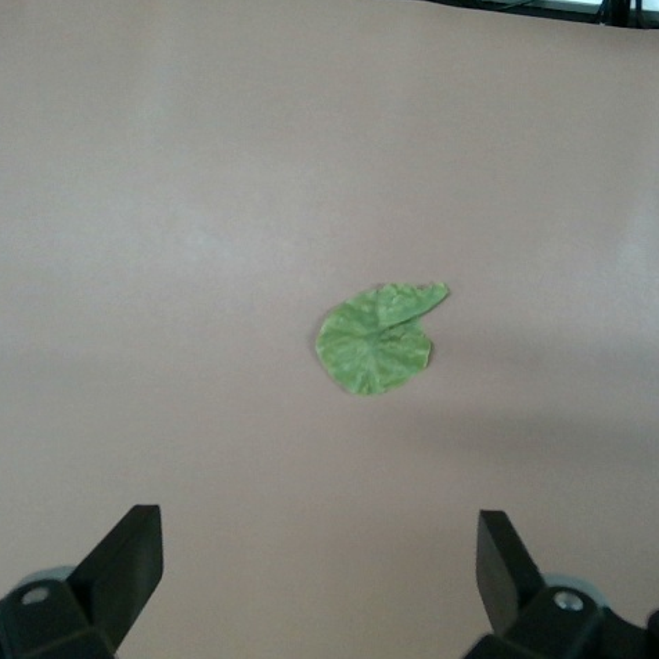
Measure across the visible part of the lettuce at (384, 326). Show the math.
True size ≈ 10.0 cm
Opposite edges: (367, 291), (409, 377)
Size in pixels = √((409 - 367)² + (377 - 291)²) = 96 px
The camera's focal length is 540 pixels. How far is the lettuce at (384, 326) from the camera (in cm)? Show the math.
Distance = focal length × true size / size in pixels = 540 × 10.0 / 96 = 56.2 cm
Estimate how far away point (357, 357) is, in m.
0.564
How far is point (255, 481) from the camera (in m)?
0.579
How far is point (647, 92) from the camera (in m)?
0.543
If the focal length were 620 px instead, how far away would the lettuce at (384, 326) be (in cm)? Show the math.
Distance = focal length × true size / size in pixels = 620 × 10.0 / 96 = 64.6 cm
